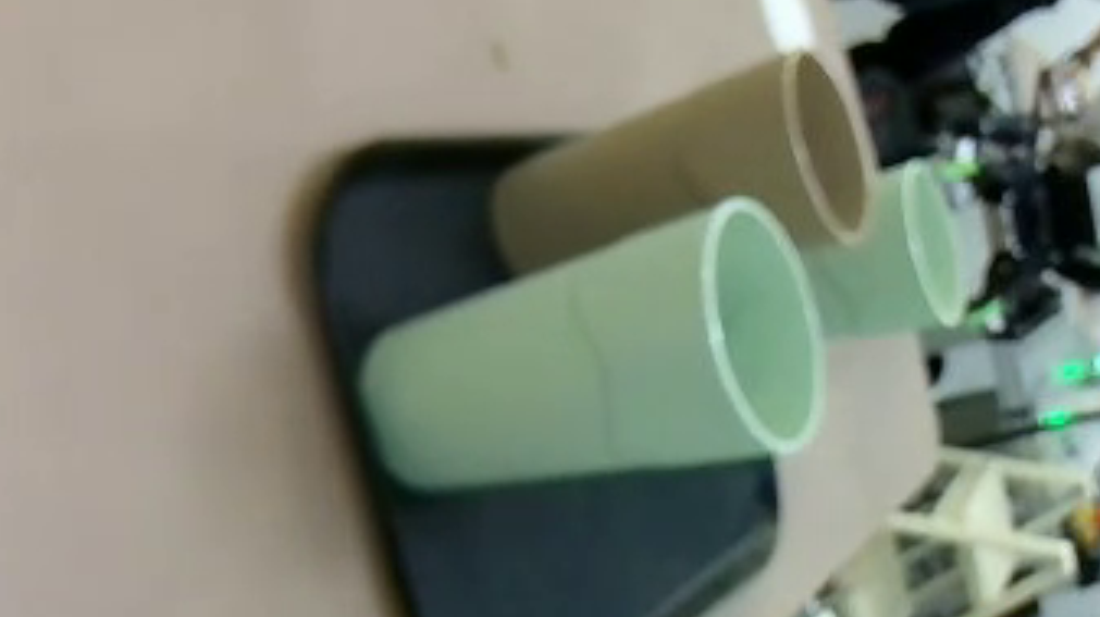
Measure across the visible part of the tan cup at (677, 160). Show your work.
Real size ≈ 16.8 cm
Edge pixels: (505, 177), (869, 143)
Size in pixels = √((869 - 505)² + (177 - 143)²) = 366 px
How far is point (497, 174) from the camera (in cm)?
54.8
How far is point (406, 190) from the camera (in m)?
0.491
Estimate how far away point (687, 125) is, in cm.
48.7
